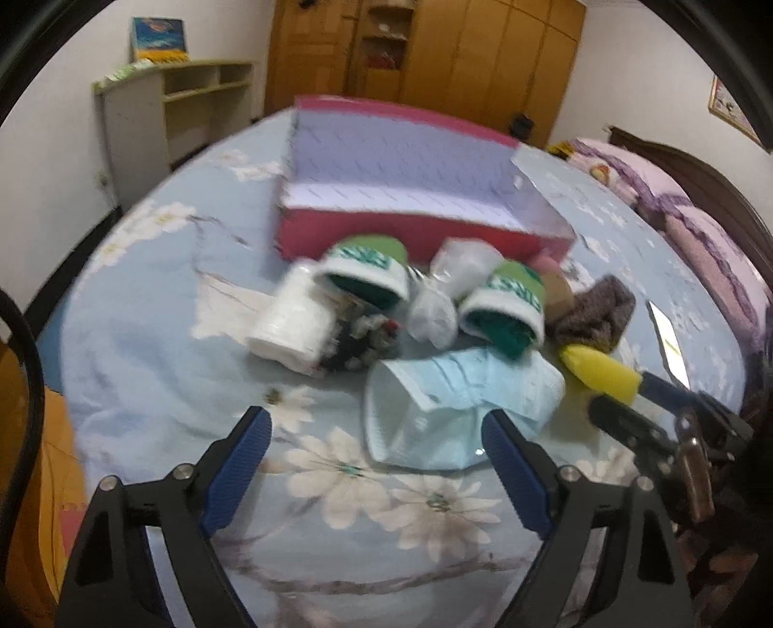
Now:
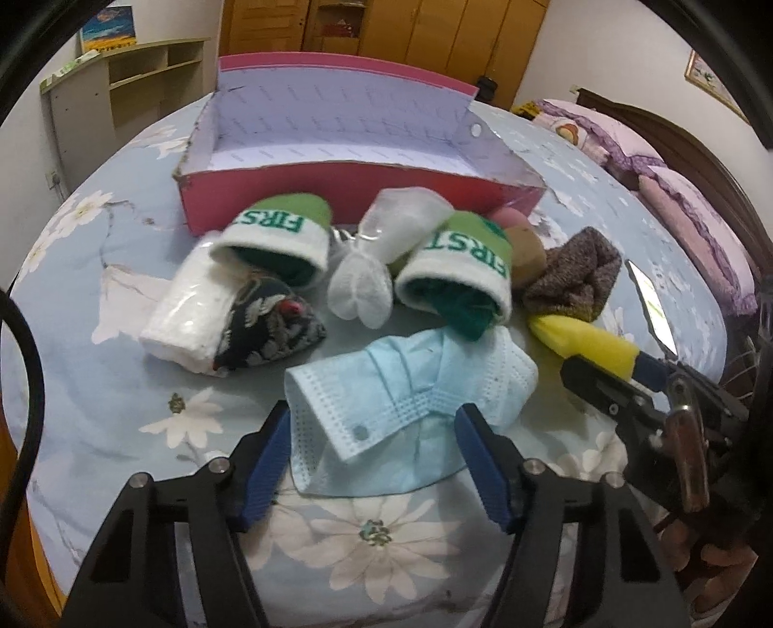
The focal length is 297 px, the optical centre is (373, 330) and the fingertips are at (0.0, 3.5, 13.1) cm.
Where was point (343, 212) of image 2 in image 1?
[415, 253]
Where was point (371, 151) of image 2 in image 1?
[430, 200]
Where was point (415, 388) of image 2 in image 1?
[471, 384]
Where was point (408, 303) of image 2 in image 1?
[466, 329]
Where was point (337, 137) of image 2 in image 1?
[397, 182]
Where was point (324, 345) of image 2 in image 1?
[402, 355]
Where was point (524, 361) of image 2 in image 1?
[553, 376]
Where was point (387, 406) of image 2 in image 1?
[453, 398]
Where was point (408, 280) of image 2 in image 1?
[470, 311]
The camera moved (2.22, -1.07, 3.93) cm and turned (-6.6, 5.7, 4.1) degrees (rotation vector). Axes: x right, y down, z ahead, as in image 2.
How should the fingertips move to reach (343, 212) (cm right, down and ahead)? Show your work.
Match in image 1: (415, 253)
Lens distortion: small
Without the rotation = (415, 253) rotated by (6.6, -5.7, -4.1) degrees = (379, 214)
Parallax in x = 379 − 343 = 36 px
Pixels from centre = 379 − 373 = 6 px
Depth = (focal length × move right − pixels from centre × move ahead) / parallax = (297 × 2.22 − 6 × 3.93) / 36 = (659.34 − 23.58) / 36 = 635.76 / 36 = 17.7 cm
Right of the camera ≈ -1.9 cm
Down from the camera ≈ -7.4 cm
From the fingertips = (right, down, depth) − fingertips = (-1.9, -7.4, 17.7) − (0.0, 3.5, 13.1) = (-1.9, -10.9, 4.6) cm
Between the fingers? no
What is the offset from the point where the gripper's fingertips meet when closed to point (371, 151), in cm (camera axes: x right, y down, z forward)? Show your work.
Match in image 1: (430, 200)
Lens distortion: too large to triangulate
Estimated depth ≈ 24.7 cm
Right of the camera ≈ -0.2 cm
Down from the camera ≈ -17.0 cm
From the fingertips = (right, down, depth) − fingertips = (-0.2, -17.0, 24.7) − (0.0, 3.5, 13.1) = (-0.2, -20.5, 11.6) cm
Between the fingers? no
